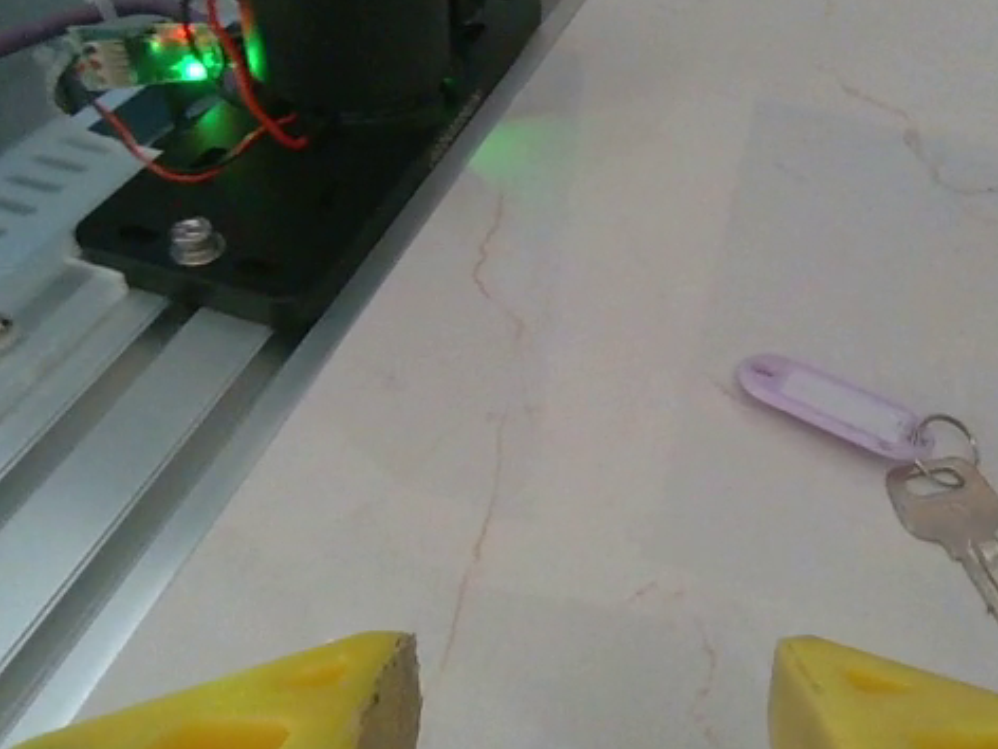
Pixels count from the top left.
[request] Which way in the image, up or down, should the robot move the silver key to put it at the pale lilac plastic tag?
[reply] up
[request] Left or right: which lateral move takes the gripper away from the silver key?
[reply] left
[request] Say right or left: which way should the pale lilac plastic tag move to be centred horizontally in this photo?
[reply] left
